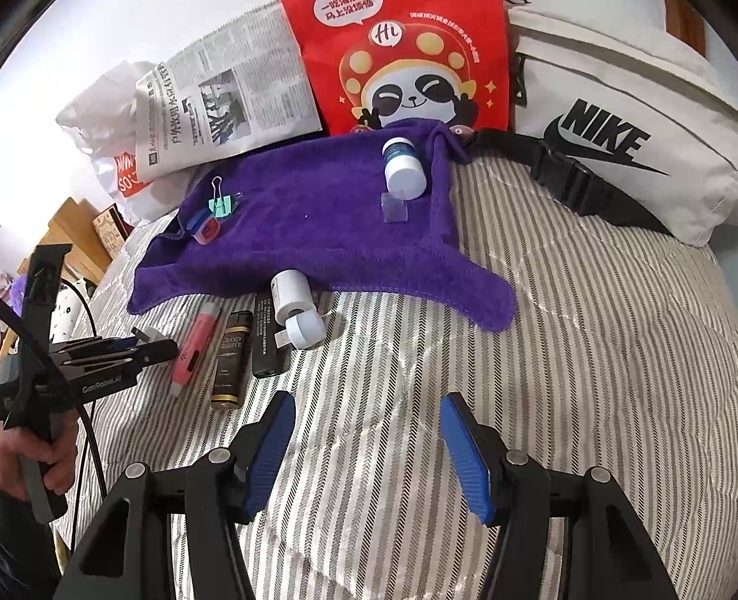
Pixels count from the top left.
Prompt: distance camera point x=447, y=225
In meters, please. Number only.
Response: 0.195

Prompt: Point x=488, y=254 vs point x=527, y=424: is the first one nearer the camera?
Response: No.

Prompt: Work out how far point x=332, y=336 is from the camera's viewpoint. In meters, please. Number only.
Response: 0.205

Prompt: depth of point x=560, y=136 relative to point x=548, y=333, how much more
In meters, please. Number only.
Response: 0.068

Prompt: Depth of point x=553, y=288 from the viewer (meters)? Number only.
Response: 0.187

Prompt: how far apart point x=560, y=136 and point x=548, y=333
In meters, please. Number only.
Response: 0.224

